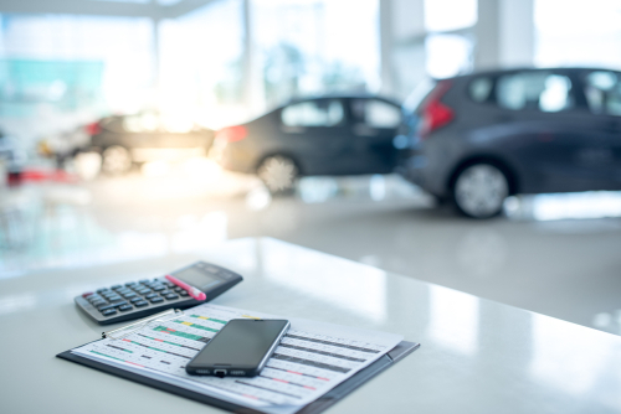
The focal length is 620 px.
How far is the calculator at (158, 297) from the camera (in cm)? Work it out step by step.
Edges: (84, 314), (236, 273)
Actual span parallel to the image plane ≈ 29.2 cm
Apparent span = √((236 - 84)² + (314 - 273)²) = 157 px
Depth = focal length · actual span / apparent span = 620 · 29.2 / 157 = 115.3 cm
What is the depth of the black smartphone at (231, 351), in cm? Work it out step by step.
Edges: (185, 370), (290, 324)
Actual span parallel to the image plane ≈ 15.7 cm
Apparent span = √((290 - 185)² + (370 - 324)²) = 115 px
Depth = focal length · actual span / apparent span = 620 · 15.7 / 115 = 84.6 cm
